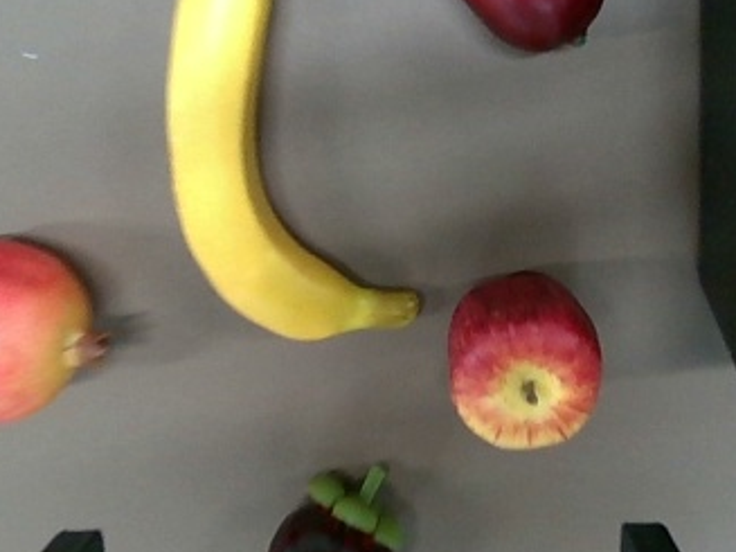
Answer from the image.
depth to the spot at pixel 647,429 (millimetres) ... 434
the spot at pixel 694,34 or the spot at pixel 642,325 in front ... spot at pixel 694,34
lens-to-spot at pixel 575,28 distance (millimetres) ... 319
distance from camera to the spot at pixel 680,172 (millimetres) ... 381
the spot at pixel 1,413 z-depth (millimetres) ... 380
